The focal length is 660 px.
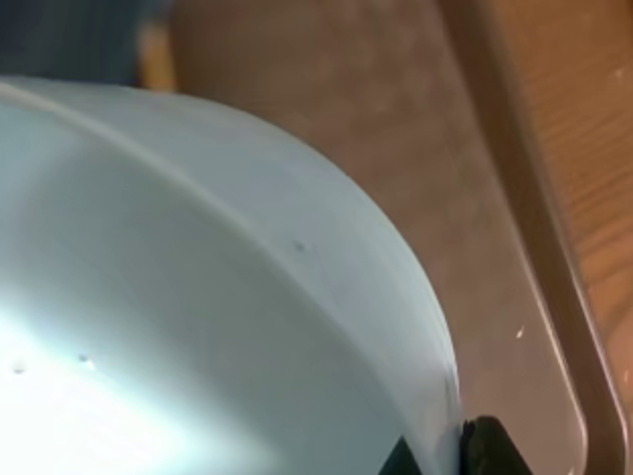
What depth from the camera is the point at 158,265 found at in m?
0.119

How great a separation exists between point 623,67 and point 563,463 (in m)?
0.189

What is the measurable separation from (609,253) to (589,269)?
0.58 inches

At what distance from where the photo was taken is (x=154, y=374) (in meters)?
0.127

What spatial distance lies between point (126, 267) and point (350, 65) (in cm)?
14.9

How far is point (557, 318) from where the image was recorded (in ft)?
0.906

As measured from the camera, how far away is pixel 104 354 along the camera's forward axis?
128 millimetres

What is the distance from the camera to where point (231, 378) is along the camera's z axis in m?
0.123

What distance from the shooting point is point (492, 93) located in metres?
0.265

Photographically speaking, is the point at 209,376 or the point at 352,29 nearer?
the point at 209,376

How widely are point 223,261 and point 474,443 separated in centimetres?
5.4

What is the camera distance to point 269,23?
0.234m

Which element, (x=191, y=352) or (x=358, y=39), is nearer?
(x=191, y=352)

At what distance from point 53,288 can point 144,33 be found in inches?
2.98

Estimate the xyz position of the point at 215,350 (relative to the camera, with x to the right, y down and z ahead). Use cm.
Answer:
(-1.7, 2.0, 12.2)

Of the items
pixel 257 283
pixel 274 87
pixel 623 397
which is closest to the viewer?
pixel 257 283

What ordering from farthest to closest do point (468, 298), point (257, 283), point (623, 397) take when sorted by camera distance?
point (623, 397), point (468, 298), point (257, 283)

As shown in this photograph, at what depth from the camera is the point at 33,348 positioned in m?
0.129

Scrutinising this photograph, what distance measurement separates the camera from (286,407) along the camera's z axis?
12.2 centimetres

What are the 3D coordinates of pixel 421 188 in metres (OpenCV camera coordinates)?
(0.042, -0.019, 0.256)

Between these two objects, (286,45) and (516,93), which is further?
(516,93)

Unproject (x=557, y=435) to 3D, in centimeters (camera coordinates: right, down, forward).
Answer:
(10.7, 8.9, 28.0)
